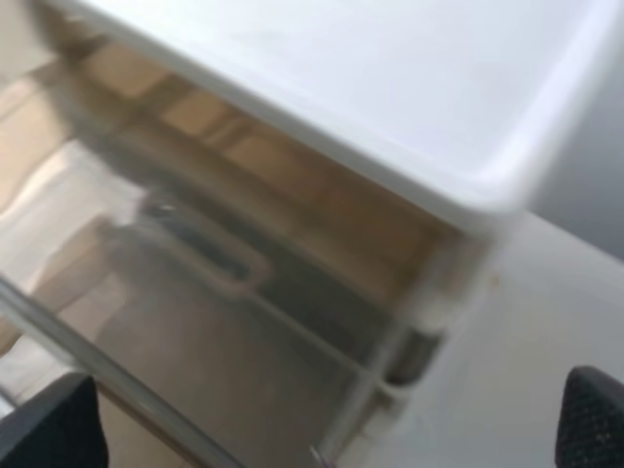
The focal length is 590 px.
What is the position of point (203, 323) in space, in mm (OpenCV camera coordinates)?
(-92, 73, 492)

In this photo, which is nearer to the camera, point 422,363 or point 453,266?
point 453,266

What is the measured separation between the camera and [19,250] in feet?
1.650

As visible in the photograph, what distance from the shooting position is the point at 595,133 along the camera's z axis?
1.924ft

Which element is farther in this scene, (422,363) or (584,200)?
(584,200)

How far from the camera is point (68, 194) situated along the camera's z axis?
52.2cm

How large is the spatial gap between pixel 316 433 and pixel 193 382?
10.3cm

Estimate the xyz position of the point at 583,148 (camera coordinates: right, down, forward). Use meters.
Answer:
(0.268, -0.086, 0.597)

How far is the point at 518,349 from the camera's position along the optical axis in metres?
0.503

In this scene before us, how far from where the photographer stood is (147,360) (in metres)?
0.474

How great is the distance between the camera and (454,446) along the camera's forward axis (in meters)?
0.458

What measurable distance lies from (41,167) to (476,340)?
405 millimetres

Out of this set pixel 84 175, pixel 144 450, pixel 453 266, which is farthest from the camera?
pixel 84 175

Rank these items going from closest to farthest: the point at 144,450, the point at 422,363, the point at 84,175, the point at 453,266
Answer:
the point at 453,266 < the point at 422,363 < the point at 144,450 < the point at 84,175

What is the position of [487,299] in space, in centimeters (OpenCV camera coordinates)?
(15.2, 5.7, 52.5)

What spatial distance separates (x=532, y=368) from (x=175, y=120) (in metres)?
0.346

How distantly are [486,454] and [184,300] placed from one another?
0.268 m

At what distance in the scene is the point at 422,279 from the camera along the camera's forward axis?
1.041 feet

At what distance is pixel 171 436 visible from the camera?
1.460 ft

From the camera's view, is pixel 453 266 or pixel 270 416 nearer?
pixel 453 266

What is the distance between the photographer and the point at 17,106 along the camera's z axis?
497 millimetres

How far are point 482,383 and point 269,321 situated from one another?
0.592 feet

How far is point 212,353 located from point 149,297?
7.4cm
